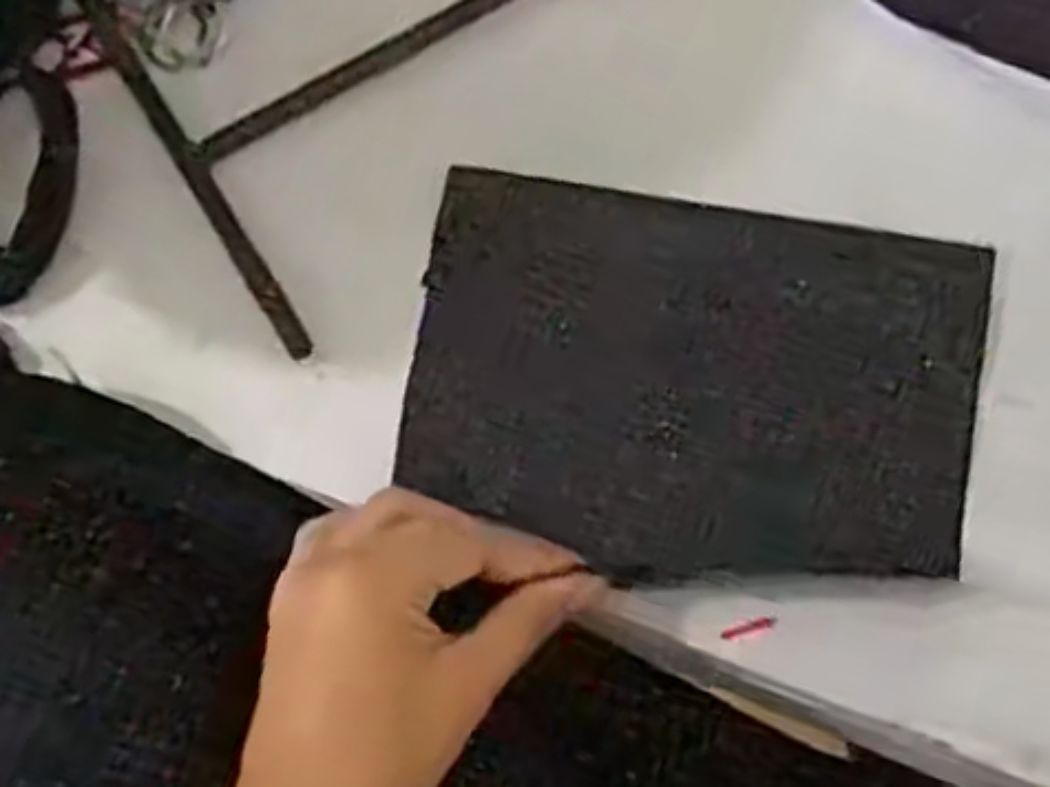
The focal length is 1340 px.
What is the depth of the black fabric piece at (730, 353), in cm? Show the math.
Edge pixels: (412, 352), (973, 443)
True span: about 19.7 cm
Span in pixels = sqrt((973 - 412)^2 + (443 - 352)^2) = 568 px
Distance = focal length * true span / span in pixels = 1340 * 19.7 / 568 = 46.5 cm
